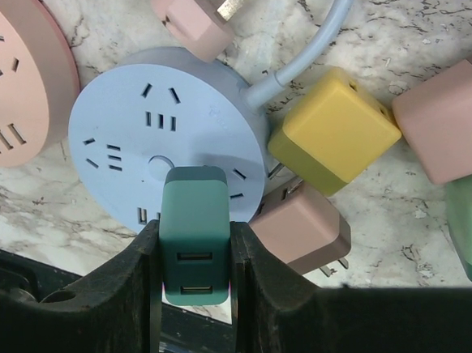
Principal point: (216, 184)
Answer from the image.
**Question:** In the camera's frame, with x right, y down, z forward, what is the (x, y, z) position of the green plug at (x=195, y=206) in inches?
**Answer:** [-0.3, 0.3, 5.2]

